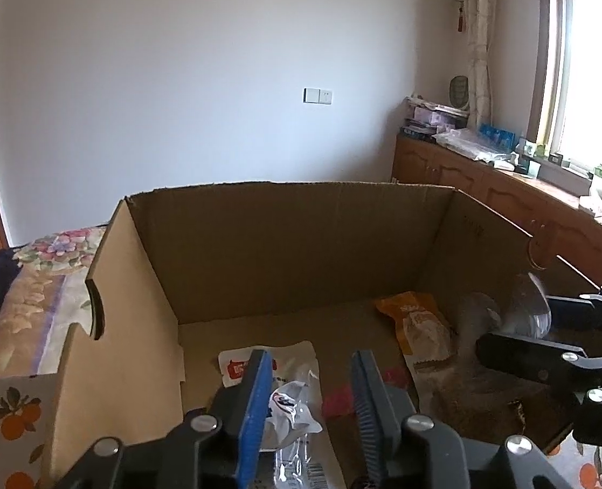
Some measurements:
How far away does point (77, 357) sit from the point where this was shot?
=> About 9.7 cm.
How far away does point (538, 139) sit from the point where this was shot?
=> About 144.8 cm.
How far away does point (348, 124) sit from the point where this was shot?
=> About 194.7 cm.
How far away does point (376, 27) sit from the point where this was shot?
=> About 168.9 cm.
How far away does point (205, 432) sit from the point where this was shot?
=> About 7.1 cm.
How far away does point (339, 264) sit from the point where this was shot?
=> About 30.5 cm.
